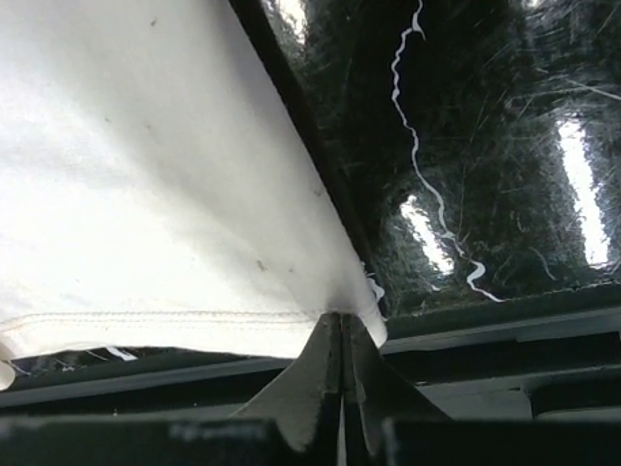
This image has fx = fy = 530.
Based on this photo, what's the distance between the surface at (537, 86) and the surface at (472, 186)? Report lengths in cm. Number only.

2.7

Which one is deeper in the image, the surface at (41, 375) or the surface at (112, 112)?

surface at (41, 375)

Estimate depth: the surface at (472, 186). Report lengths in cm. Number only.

11.4

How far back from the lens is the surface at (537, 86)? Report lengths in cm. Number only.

9.4

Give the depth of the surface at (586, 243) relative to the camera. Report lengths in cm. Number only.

12.1

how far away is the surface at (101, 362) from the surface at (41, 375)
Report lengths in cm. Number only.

4.5

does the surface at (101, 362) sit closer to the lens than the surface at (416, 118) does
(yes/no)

no

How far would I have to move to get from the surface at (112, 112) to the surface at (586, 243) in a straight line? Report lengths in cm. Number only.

10.8

